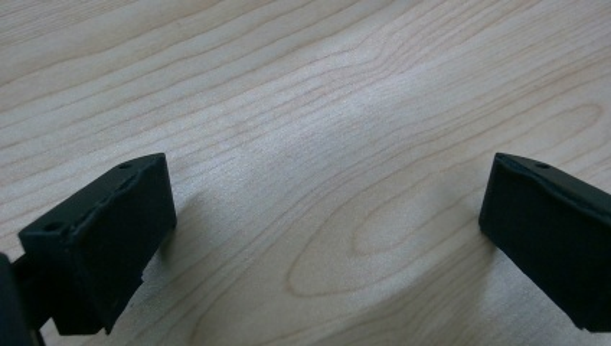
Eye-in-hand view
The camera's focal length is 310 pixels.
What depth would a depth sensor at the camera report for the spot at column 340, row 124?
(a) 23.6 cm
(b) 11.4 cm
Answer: b
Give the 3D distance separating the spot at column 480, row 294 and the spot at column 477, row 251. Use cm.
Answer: 1.3 cm
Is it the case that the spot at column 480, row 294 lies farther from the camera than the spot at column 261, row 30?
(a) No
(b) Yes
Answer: a
